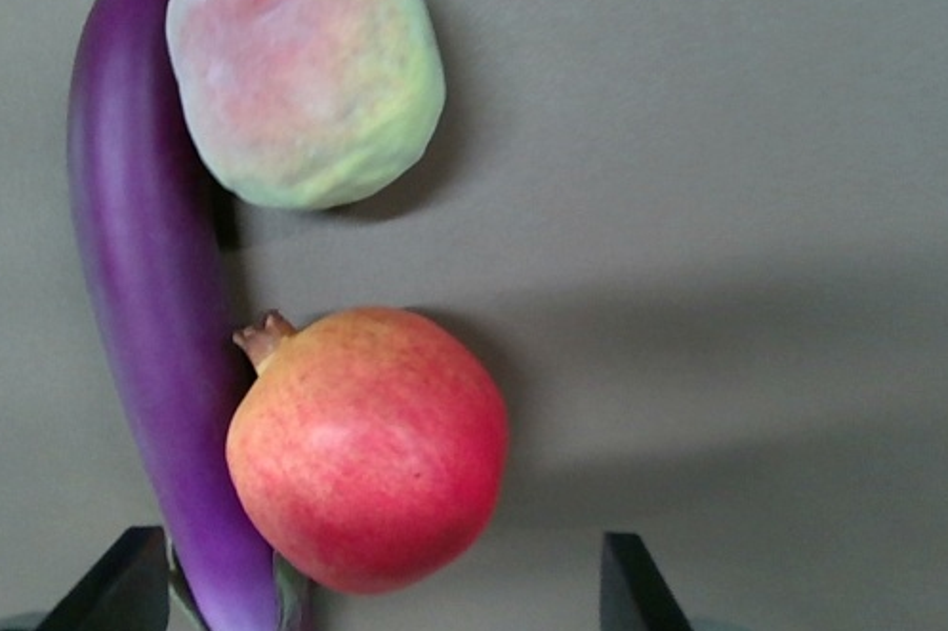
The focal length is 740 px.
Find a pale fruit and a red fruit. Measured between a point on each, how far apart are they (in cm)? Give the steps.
Pale fruit: at (306, 58), depth ≈ 17.0 cm
Red fruit: at (369, 450), depth ≈ 18.1 cm
Offset in the image plane ≈ 9.4 cm
Depth offset = 18.1 - 17.0 = 1.1 cm
Straight-line distance = sqrt(offset in the image plane^2 + depth offset^2) = sqrt(9.4^2 + 1.1^2) = 9.5 cm
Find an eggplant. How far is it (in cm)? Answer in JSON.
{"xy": [151, 315], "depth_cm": 21.6}
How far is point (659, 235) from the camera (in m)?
0.229
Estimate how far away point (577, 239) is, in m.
0.232
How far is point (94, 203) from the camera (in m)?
0.213
